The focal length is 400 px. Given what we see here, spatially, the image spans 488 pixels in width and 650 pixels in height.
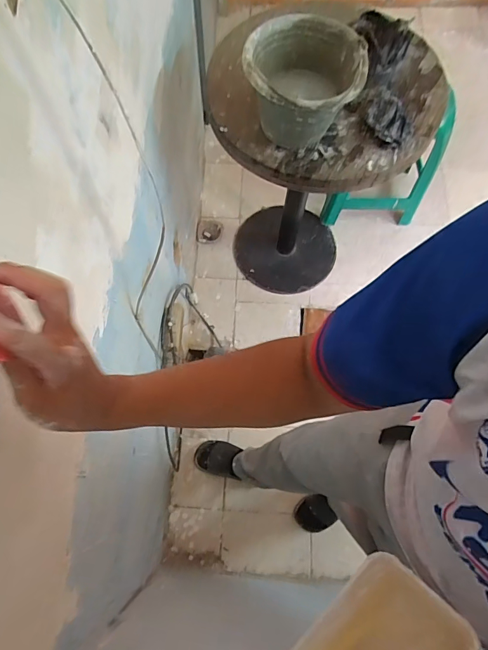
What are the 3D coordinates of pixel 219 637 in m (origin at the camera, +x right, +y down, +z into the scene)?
(-0.048, 0.599, 0.717)

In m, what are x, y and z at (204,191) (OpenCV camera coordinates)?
(-0.186, -0.609, 1.888)

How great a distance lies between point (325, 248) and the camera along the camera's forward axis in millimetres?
1808

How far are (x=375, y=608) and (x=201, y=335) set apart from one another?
1244 millimetres

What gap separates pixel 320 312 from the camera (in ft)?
5.495

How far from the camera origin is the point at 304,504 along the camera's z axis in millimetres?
1308

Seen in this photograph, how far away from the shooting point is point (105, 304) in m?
0.704

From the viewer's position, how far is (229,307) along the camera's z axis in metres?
1.652

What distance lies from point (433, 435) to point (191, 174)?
1663mm

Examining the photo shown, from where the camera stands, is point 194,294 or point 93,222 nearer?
point 93,222

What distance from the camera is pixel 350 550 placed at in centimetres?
128.8

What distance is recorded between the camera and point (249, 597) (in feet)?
3.205

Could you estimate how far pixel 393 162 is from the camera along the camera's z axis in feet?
3.203

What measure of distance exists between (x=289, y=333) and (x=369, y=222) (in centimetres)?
61.5

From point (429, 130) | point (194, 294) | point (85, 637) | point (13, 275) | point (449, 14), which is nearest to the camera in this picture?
point (13, 275)

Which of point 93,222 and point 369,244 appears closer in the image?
point 93,222

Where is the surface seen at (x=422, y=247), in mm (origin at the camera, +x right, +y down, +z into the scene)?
(131, -56, 307)

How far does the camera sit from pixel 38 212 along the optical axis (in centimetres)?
45.1

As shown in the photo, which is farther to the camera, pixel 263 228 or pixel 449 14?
pixel 449 14

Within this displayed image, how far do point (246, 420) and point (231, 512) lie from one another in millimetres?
1070

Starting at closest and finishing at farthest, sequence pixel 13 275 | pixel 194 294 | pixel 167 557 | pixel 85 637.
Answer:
pixel 13 275, pixel 85 637, pixel 167 557, pixel 194 294

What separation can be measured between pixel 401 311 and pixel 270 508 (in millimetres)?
1189

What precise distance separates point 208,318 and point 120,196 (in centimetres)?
89.3
